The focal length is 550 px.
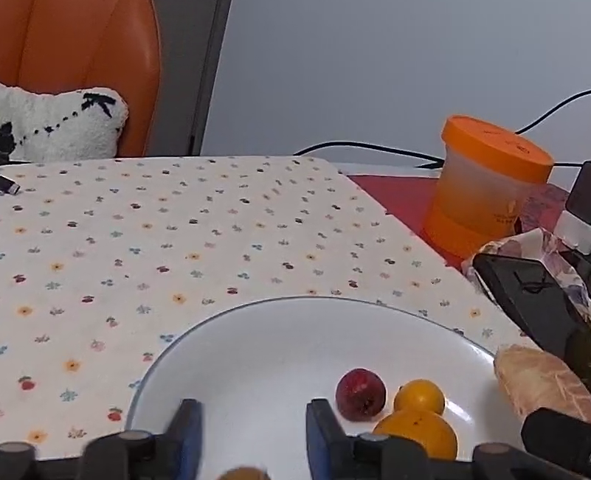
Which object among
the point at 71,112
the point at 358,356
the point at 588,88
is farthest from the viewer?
the point at 588,88

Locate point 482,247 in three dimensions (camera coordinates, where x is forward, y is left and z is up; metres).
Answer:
(0.429, -0.152, -0.004)

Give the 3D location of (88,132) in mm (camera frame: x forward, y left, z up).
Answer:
(690, 275, 148)

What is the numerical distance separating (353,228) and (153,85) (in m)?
0.430

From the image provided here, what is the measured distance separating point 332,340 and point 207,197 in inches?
8.10

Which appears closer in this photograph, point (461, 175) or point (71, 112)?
point (461, 175)

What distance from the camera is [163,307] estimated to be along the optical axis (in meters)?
0.300

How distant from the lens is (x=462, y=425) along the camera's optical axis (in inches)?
10.07

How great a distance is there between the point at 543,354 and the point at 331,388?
0.104m

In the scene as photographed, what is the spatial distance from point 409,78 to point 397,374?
93.7cm

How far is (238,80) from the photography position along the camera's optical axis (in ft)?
5.400

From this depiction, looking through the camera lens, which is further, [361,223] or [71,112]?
[71,112]

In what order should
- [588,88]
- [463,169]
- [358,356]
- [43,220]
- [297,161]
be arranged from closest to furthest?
[358,356]
[43,220]
[463,169]
[297,161]
[588,88]

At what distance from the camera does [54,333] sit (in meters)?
0.258

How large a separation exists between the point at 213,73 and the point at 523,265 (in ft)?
4.998

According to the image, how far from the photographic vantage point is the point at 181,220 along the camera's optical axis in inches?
15.48

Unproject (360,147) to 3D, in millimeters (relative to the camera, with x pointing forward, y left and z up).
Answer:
(1224, -147, 210)

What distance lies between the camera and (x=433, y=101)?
105.2 centimetres

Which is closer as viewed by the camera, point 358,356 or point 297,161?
point 358,356

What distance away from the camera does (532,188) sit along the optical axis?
434 millimetres

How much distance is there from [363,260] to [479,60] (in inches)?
27.82

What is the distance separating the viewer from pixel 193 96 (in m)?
1.777

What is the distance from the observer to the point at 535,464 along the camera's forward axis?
0.088m
